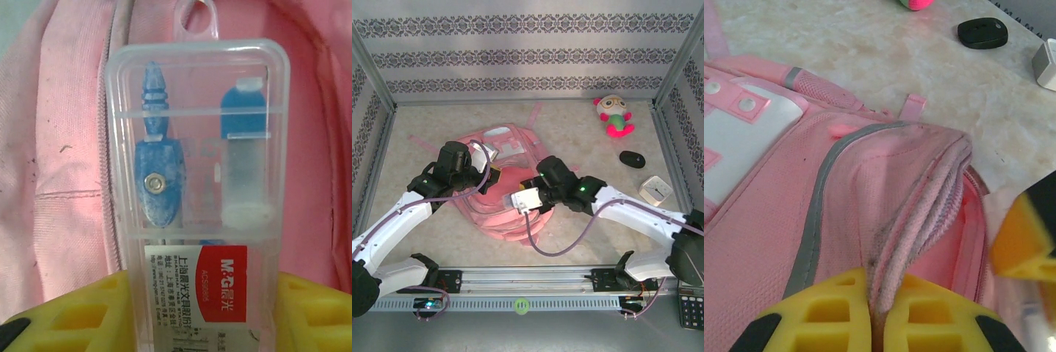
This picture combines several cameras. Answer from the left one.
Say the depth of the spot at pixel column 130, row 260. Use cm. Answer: 8.3
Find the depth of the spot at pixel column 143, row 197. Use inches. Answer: 3.1
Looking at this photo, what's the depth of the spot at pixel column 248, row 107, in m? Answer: 0.073
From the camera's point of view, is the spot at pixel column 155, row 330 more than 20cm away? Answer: No
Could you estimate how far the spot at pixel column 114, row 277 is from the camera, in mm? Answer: 85
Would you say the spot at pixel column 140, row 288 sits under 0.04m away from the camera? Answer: No
